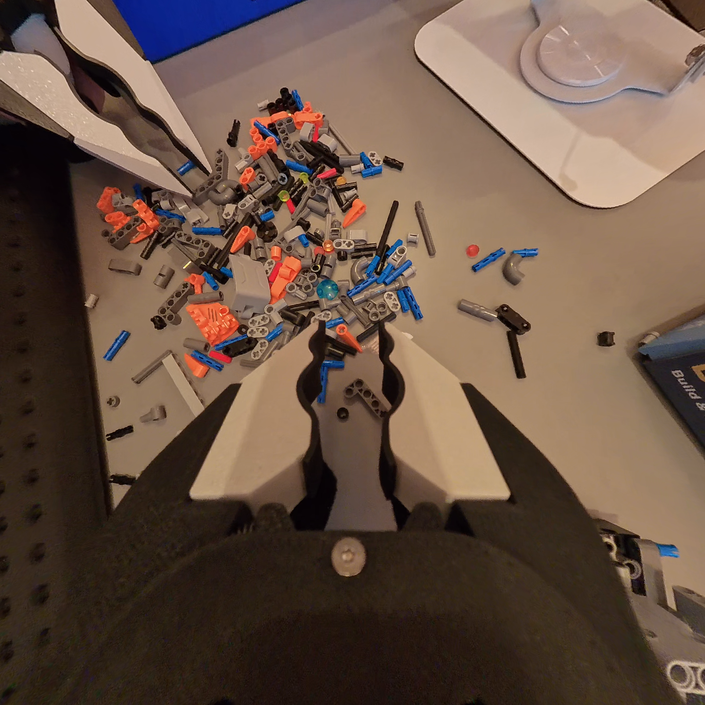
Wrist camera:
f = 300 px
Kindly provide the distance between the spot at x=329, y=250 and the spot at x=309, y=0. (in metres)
0.270
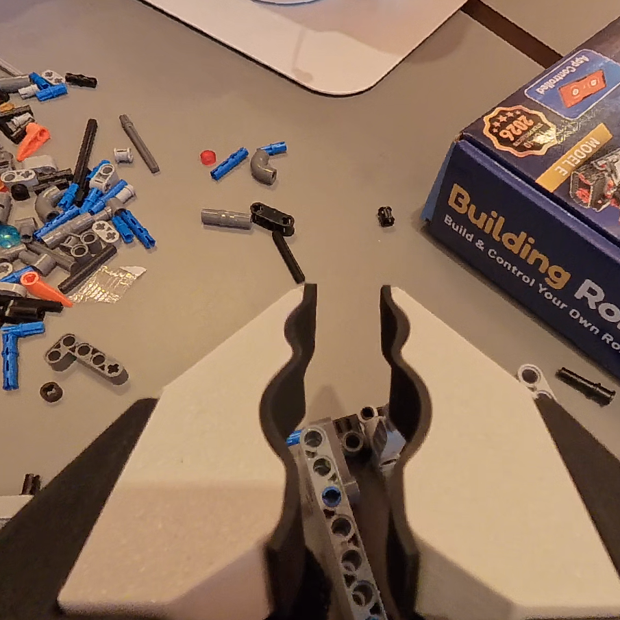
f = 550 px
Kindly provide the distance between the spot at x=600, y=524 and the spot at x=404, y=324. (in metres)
0.056
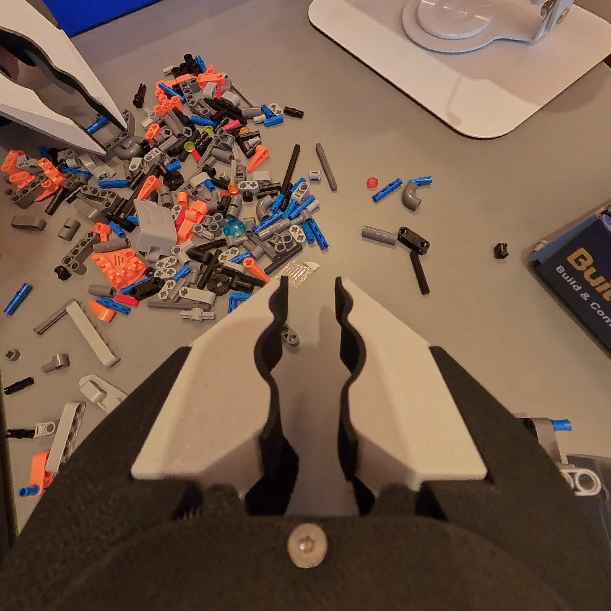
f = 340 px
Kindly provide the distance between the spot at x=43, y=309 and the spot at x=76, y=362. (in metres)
0.050
